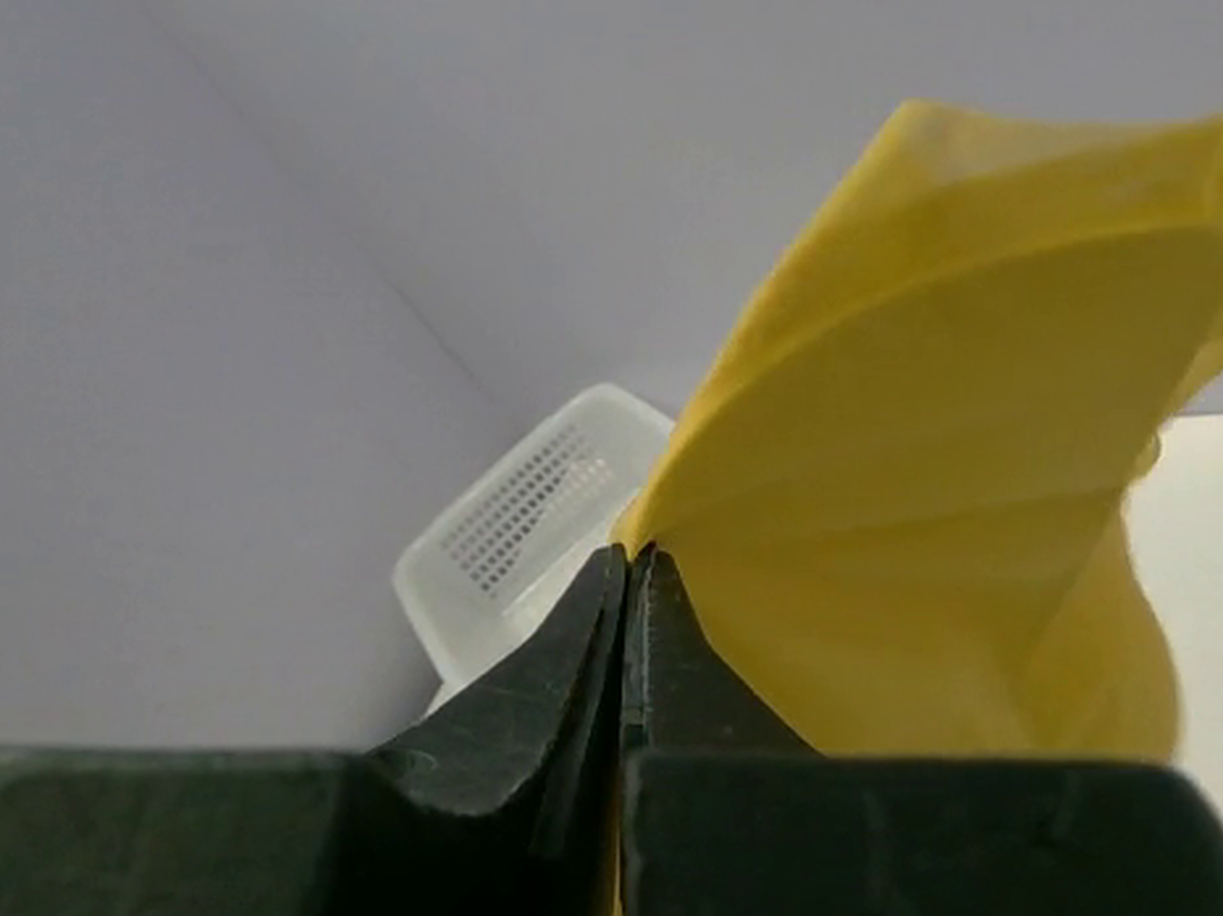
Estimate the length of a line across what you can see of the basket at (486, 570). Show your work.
True size: about 26.8 cm
Opposite edges: (421, 639), (653, 407)
Size in the image = sqrt((653 - 421)^2 + (639 - 407)^2) = 328 px
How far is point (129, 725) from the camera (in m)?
0.77
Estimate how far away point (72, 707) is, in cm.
73.7
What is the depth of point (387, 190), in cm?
87.1
